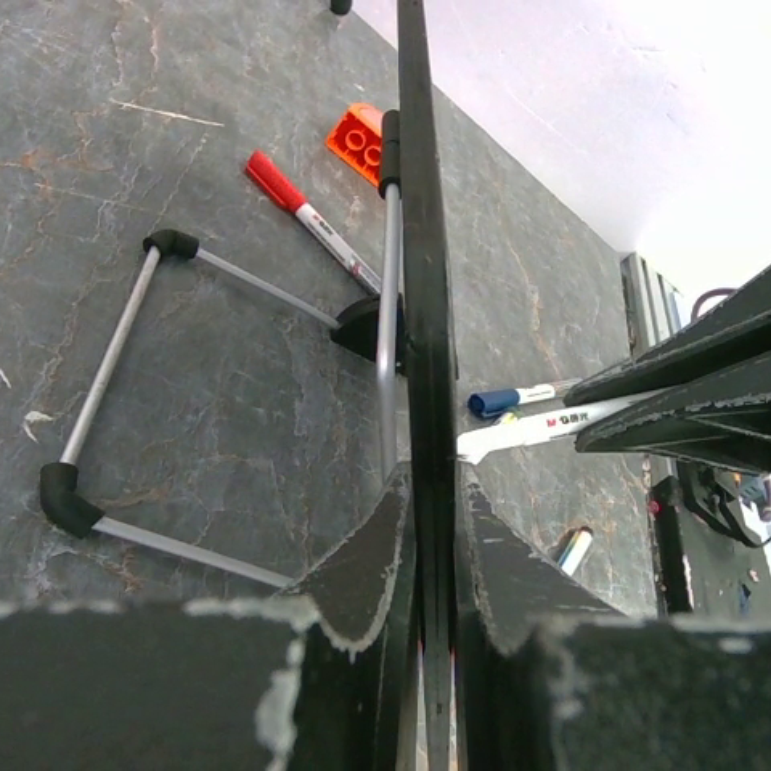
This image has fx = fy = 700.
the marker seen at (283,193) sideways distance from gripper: Left by 9 centimeters.
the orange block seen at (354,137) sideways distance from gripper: Left by 6 centimeters.
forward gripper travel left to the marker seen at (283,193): 26 centimeters.
